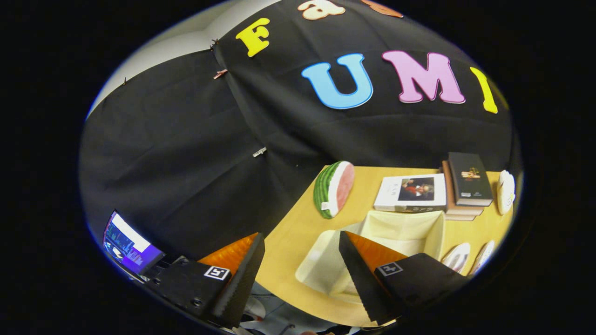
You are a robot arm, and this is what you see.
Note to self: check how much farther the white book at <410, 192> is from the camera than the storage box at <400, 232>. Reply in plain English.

Close to 11.9 cm.

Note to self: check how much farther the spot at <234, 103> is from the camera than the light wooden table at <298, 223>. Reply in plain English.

Close to 24.1 cm.

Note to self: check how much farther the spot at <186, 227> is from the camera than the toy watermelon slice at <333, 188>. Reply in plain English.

Close to 8.8 cm.

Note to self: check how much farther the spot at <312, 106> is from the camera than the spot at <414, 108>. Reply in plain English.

Close to 28.1 cm.

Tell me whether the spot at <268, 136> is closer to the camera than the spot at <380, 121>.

nope

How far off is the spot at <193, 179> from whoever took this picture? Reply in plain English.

The spot at <193, 179> sits about 73.9 cm away.

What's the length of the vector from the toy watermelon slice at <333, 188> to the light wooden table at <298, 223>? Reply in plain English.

About 24.2 cm.

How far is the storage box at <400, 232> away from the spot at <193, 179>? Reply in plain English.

The distance is about 101.6 cm.

